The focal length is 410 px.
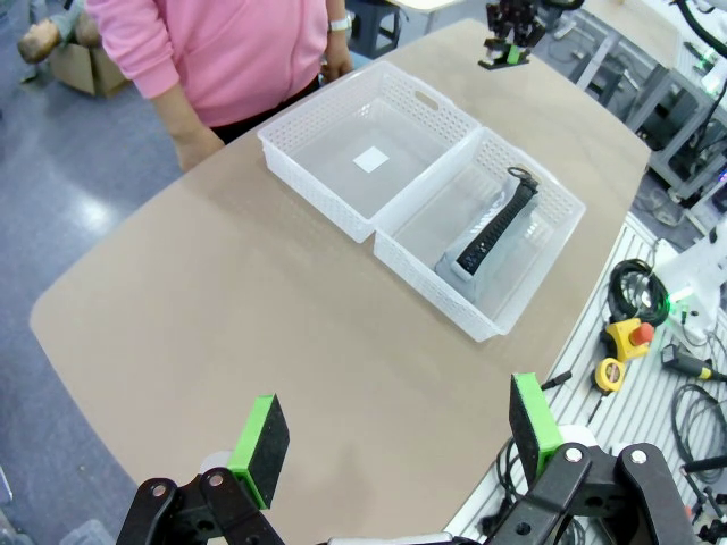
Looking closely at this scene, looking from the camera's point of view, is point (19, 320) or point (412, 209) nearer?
point (412, 209)

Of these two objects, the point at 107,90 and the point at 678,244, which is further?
the point at 678,244

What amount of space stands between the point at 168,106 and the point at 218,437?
535 mm

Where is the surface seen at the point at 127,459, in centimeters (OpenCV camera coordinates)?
(-28.5, 21.6, 40.6)

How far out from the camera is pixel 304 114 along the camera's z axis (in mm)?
591

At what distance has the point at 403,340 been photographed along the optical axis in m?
0.529

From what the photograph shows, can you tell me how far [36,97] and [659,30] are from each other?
3702 mm

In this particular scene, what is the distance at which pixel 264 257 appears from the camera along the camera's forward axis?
1.796 feet

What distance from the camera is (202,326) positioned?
49.3 cm

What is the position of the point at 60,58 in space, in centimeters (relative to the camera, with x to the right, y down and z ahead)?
(-170.9, -124.3, 161.4)

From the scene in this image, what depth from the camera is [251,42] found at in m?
0.605

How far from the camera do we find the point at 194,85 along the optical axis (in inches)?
25.05

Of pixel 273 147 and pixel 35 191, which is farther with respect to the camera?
pixel 35 191

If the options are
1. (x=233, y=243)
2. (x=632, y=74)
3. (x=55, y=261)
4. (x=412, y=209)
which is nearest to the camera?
(x=233, y=243)

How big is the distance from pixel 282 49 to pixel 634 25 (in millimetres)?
2000

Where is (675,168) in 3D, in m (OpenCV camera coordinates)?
(2.016, -0.721, 2.073)

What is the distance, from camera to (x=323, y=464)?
0.446 m

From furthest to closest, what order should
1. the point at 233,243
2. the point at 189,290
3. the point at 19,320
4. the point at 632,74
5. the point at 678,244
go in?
the point at 632,74
the point at 678,244
the point at 19,320
the point at 233,243
the point at 189,290

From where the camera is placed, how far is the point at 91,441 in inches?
45.54

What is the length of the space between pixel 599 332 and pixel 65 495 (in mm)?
1713

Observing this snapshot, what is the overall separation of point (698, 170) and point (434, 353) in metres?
2.594

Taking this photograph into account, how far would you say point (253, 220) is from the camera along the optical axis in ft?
1.863

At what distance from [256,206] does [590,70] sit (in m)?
2.233
